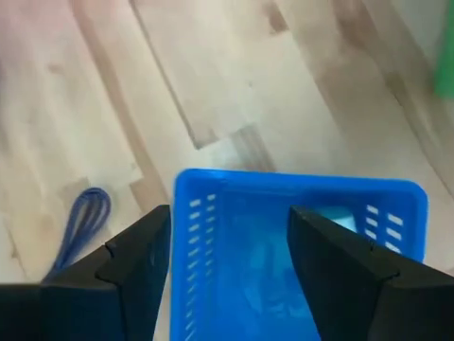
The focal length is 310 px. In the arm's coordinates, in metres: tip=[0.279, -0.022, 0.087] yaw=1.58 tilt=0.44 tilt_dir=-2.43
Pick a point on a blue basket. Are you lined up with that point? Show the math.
Blue basket: pixel (237, 296)
Going straight down, the gripper lands at: (263, 194)
Gap right in the image ~ -0.017 m
Gap up in the image ~ -0.070 m
Image right, in the arm's axes = (cos(yaw), sin(yaw)) = (cos(1.58), sin(1.58)) = (-0.009, 1.000)
Image up, in the arm's axes = (-sin(yaw), cos(yaw)) = (-1.000, -0.009)
Move = gap right * image right + gap up * image up = -0.017 * (-0.009, 1.000) + (-0.070) * (-1.000, -0.009) = (0.070, -0.016) m
Goal = tip + move = (0.279, -0.022) + (0.070, -0.016) = (0.349, -0.038) m
Distance to move = sqrt(0.070**2 + (-0.016)**2) = 0.072 m
Lined up (within 0.02 m)? 0.072 >= 0.02, so no
